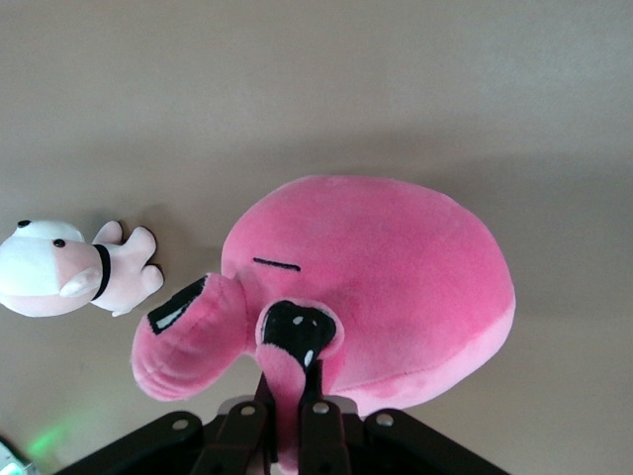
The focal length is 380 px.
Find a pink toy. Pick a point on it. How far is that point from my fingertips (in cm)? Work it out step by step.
Where the fingertips would meet: at (293, 378), depth ≈ 16.4 cm
Pink toy: at (372, 277), depth ≈ 18.6 cm
Ahead = object depth - fingertip depth = 18.6 - 16.4 = 2.2 cm
Right of the fingertips ≈ 3.7 cm
Down from the fingertips ≈ -4.1 cm
Distance = √(ahead² + right² + down²) = √(2.2² + 3.7² + (-4.1)²) = 5.9 cm
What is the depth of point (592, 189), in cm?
33.2
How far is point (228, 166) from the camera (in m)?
0.456
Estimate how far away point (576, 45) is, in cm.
30.5
